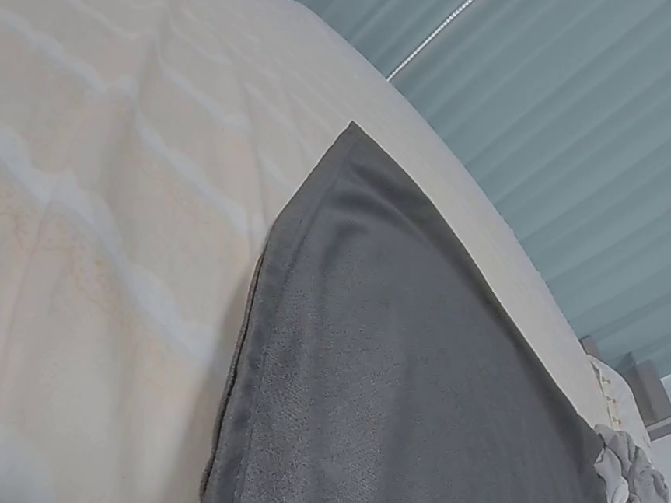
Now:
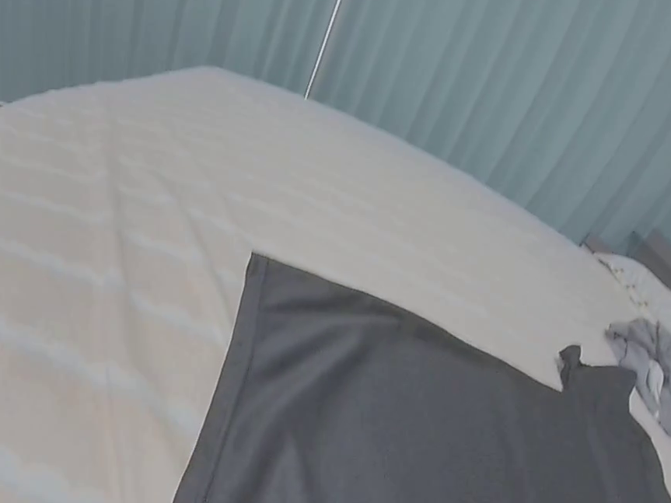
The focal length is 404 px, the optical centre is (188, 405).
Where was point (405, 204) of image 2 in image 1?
[458, 212]
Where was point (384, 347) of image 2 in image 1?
[425, 334]
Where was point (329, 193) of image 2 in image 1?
[394, 157]
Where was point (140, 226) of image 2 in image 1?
[181, 66]
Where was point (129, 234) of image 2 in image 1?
[164, 65]
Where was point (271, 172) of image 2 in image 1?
[343, 106]
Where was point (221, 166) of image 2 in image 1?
[292, 72]
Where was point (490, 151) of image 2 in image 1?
[535, 215]
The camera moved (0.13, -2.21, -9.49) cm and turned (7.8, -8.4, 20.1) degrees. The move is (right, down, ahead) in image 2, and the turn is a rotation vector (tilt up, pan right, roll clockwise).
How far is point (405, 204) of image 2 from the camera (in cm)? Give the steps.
Same point in image 1: (458, 212)
Lens distortion: too large to triangulate
Estimated depth ~ 57.6 cm
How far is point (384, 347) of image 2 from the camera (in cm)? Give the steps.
Same point in image 1: (425, 334)
Lens distortion: too large to triangulate
Estimated depth ~ 30.9 cm
